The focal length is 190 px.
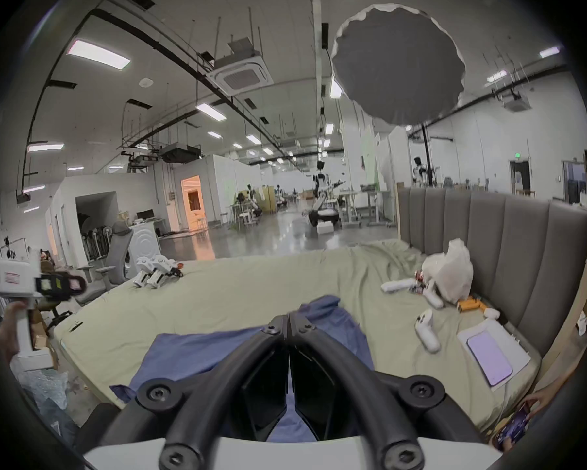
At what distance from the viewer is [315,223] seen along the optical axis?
430.1cm

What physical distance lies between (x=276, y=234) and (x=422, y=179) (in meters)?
3.995

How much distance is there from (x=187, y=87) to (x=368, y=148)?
6.021 meters

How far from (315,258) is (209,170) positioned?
722.7 centimetres

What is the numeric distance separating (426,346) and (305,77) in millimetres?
7502

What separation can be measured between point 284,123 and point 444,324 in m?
8.954

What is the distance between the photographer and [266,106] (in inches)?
264.25

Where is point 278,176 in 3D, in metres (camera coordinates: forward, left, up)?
(7.698, 0.635, 2.493)

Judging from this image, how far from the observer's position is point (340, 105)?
211.02 inches

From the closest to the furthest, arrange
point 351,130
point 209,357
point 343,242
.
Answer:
1. point 209,357
2. point 343,242
3. point 351,130

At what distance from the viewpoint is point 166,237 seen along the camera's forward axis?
6420 mm

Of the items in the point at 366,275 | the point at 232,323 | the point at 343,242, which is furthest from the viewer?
the point at 343,242

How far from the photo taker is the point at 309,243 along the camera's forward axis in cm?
313.4

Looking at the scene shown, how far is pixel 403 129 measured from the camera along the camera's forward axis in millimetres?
2109

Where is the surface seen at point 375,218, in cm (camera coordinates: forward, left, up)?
(430.9, -201.7, 41.3)

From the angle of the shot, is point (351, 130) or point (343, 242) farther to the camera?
point (351, 130)

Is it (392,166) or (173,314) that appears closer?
(173,314)

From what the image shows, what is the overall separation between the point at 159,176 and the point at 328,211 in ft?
23.697

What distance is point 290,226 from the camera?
192.53 inches

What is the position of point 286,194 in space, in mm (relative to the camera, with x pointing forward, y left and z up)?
(7645, 279, 1709)

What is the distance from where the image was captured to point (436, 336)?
34.7 cm

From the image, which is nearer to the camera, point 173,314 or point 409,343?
point 409,343

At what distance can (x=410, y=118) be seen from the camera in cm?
89.7
